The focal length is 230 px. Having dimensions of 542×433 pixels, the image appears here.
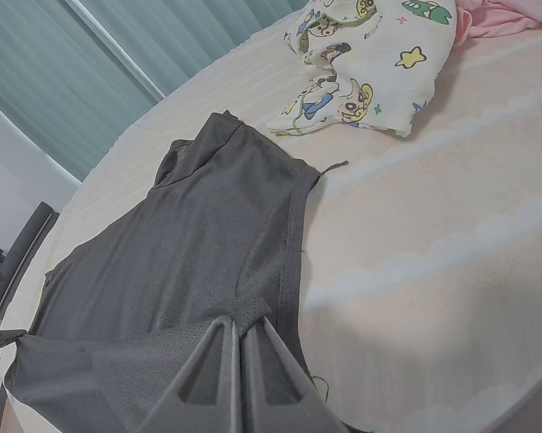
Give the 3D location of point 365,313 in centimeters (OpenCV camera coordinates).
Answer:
(4.9, 5.0, 11.2)

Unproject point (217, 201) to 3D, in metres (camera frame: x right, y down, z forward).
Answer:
(-0.051, -0.014, 0.214)

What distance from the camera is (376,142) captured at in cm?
16.9

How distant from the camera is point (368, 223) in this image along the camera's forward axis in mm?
140

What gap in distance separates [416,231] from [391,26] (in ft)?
0.525

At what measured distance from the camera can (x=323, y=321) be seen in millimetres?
120

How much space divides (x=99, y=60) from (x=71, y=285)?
1.699 metres

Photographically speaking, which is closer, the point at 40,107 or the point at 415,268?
the point at 415,268

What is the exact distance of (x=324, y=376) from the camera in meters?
0.103

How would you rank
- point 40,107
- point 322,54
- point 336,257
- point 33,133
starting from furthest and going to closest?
point 33,133 > point 40,107 > point 322,54 > point 336,257

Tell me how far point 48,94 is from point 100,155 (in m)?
0.760

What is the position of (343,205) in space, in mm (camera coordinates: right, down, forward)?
(50, -7, 156)

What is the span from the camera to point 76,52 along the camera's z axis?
1008mm

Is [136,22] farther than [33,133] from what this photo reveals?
No

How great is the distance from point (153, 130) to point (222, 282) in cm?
70.0

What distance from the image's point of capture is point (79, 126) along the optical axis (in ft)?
4.874

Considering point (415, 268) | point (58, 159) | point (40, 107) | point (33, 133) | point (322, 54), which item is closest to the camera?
point (415, 268)

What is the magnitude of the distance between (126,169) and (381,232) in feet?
2.145

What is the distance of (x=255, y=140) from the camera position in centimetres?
23.1

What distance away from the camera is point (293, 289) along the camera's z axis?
12.9 cm

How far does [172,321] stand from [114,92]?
6.194 ft

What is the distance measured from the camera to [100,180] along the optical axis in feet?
2.264

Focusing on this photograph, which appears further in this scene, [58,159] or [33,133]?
[58,159]
